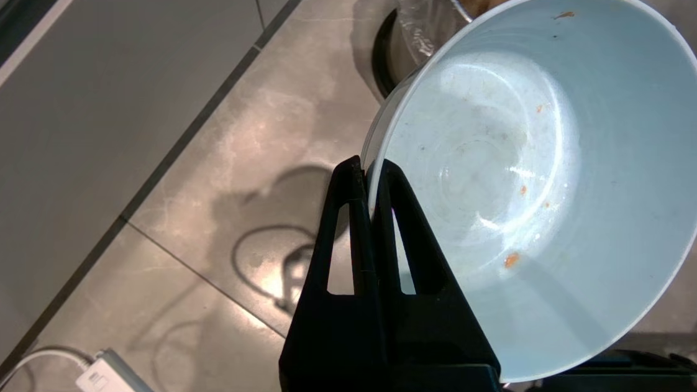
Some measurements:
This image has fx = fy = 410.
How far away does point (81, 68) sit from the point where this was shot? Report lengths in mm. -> 282 millimetres
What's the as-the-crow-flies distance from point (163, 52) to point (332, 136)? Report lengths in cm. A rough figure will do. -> 33 centimetres
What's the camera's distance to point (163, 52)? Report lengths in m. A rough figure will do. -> 0.37 metres
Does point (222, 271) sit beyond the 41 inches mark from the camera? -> No
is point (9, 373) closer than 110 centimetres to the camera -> Yes
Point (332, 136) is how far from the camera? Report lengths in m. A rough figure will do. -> 0.66 metres
